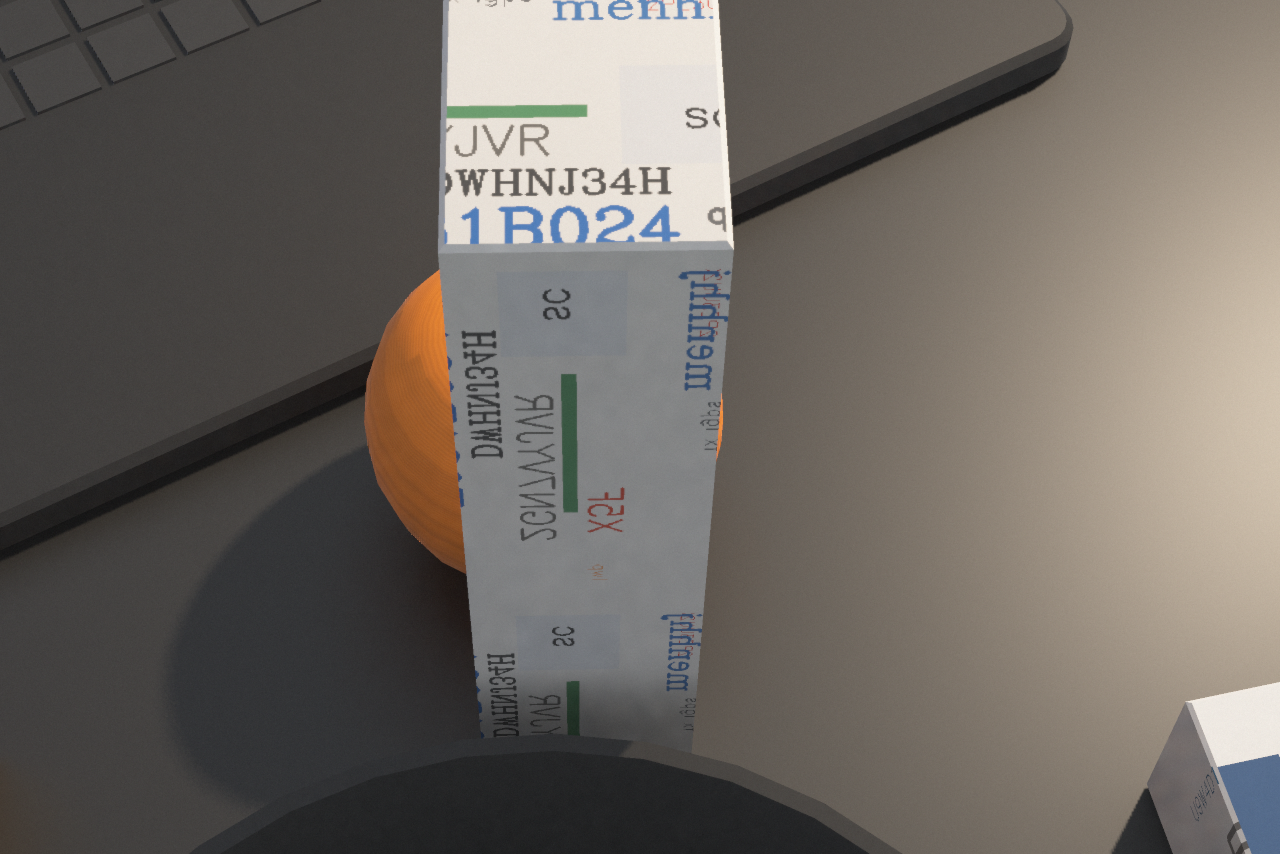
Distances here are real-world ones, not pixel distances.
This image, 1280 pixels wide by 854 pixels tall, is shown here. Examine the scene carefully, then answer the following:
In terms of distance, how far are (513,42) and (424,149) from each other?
24.4 cm

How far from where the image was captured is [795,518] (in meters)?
0.511

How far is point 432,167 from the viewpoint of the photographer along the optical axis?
1.793 ft

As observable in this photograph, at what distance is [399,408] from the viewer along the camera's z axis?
0.460 meters

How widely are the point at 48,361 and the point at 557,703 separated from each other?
6.95 inches

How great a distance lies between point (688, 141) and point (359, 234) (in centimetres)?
24.6

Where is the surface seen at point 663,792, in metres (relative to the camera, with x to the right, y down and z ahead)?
(0.004, 0.059, 0.384)

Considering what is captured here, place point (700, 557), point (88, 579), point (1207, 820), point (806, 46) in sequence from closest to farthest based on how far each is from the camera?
point (700, 557) → point (1207, 820) → point (88, 579) → point (806, 46)

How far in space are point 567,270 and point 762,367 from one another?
0.791 feet

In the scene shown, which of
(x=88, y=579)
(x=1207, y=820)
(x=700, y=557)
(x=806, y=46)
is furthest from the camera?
(x=806, y=46)

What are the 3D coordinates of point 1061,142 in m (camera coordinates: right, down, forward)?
(0.101, -0.068, 0.570)

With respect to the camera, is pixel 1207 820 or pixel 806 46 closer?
pixel 1207 820

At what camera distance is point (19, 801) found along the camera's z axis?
47.3 centimetres

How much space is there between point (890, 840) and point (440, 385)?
0.417ft

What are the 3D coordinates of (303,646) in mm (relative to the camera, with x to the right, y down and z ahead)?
(-70, 46, 493)

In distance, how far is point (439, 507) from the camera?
46.0cm

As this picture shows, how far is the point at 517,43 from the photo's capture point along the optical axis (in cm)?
30.8

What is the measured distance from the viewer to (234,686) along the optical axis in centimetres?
48.7

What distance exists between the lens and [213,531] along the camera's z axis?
507 mm

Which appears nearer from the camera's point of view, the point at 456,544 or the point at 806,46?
the point at 456,544

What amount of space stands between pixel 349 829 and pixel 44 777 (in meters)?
0.117

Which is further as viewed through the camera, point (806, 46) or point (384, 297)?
point (806, 46)

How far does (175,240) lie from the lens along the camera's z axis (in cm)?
53.4
